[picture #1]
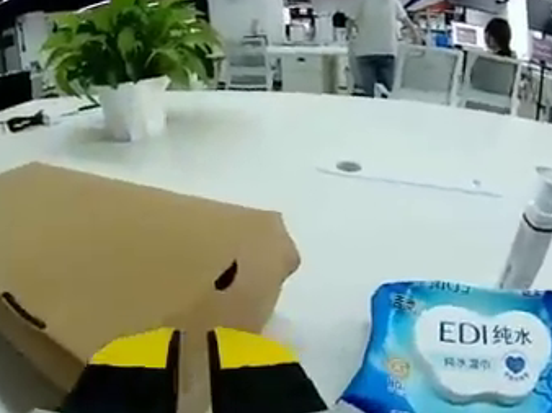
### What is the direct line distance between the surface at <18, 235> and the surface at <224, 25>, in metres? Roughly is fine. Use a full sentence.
The distance separating the surface at <18, 235> and the surface at <224, 25> is roughly 5.7 m.

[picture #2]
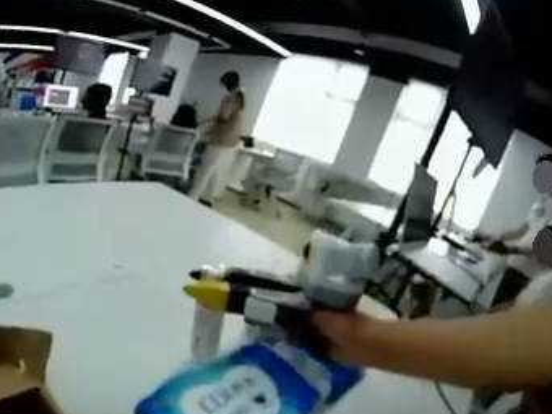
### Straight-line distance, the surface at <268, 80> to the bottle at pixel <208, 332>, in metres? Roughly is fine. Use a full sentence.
The segment joining the surface at <268, 80> and the bottle at pixel <208, 332> has a length of 5.7 m.

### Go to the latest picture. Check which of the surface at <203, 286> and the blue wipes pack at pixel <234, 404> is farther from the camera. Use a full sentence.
Of the surface at <203, 286> and the blue wipes pack at pixel <234, 404>, the one with the larger depth is the surface at <203, 286>.

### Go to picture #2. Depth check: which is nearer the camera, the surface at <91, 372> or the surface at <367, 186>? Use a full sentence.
Comparing the surface at <91, 372> with the surface at <367, 186>, the nearer to the camera is the surface at <91, 372>.

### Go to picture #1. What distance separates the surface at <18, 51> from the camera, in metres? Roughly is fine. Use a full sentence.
The distance from the camera to the surface at <18, 51> is 4.5 m.

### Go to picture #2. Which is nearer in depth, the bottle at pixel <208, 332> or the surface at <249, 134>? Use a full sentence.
Comparing the bottle at pixel <208, 332> and the surface at <249, 134>, the smaller distance from the camera belongs to the bottle at pixel <208, 332>.

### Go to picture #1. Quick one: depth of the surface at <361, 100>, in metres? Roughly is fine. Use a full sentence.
Seen from the camera, the surface at <361, 100> lies at a depth of 1.0 m.

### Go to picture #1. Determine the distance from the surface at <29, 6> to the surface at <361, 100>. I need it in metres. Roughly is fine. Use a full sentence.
The direct distance between the surface at <29, 6> and the surface at <361, 100> works out to 6.6 m.

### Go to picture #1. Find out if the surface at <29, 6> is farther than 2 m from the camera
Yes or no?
yes

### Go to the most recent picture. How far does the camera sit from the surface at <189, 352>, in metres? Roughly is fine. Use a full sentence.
The photo places the surface at <189, 352> at a depth of 0.4 m.

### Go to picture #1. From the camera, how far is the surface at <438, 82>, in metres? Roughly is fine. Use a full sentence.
The distance between the lens and the surface at <438, 82> is 2.0 m.

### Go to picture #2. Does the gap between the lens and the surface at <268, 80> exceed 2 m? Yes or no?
yes

